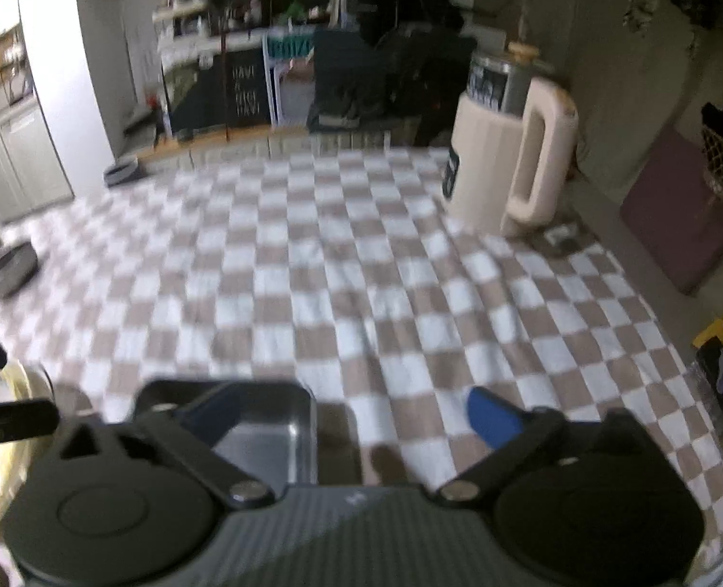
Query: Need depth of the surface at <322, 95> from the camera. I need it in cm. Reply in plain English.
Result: Approximately 155.4 cm.
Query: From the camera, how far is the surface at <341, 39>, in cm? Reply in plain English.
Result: 140.1 cm from the camera.
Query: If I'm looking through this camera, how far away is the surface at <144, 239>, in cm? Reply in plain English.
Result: 39.9 cm.
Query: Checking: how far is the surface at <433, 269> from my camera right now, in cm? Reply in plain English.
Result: Around 36.6 cm.
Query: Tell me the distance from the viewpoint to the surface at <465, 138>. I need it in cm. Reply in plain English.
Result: 36.2 cm or so.
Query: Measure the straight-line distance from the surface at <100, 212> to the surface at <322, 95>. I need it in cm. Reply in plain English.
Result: Around 140.7 cm, point to point.
